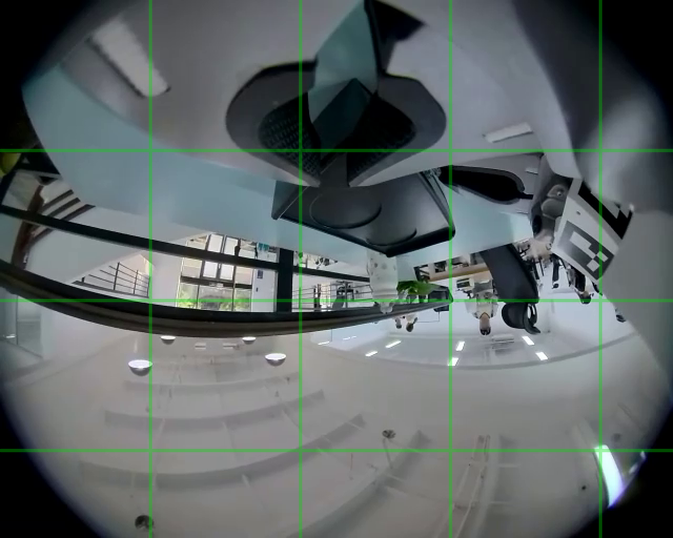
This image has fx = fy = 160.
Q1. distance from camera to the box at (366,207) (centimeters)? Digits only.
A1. 19

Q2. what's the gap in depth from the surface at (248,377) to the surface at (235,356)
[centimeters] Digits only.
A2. 87

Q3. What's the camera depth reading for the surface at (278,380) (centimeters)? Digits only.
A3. 445

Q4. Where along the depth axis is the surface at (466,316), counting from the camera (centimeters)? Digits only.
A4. 538

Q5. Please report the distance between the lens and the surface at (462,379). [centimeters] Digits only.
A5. 200

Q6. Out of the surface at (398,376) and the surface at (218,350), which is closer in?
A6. surface at (398,376)

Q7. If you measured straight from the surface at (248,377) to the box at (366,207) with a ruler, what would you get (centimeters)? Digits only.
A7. 645

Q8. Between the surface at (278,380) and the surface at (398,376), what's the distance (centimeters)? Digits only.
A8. 395

